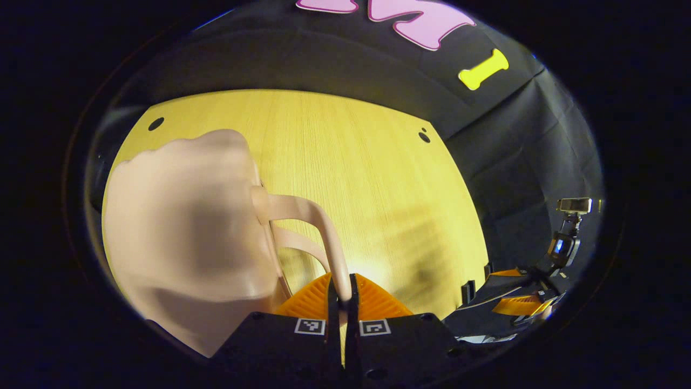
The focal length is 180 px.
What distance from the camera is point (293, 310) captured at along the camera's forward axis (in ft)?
0.24

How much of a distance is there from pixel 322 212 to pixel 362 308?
0.258 ft

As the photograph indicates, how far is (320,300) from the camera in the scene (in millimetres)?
88

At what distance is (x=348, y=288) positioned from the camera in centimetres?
9.6

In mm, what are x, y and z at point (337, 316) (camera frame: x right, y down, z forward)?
(-4, 71, 71)

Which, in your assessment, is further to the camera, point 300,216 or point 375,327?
point 300,216

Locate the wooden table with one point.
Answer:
(378, 178)

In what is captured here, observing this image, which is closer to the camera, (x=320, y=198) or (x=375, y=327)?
(x=375, y=327)

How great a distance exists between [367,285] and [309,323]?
0.06 metres

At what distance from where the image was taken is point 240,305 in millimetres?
86

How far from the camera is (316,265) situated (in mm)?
243

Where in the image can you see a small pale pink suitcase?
(183,232)

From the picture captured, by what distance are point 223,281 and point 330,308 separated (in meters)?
0.08

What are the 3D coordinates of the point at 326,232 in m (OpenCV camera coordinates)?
(-0.013, 0.027, 0.115)

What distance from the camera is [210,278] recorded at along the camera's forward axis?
8.2 centimetres

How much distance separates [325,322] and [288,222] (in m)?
0.20

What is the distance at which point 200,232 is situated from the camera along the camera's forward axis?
9.0 cm

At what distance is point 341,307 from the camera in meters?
0.09

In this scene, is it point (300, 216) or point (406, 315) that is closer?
point (406, 315)
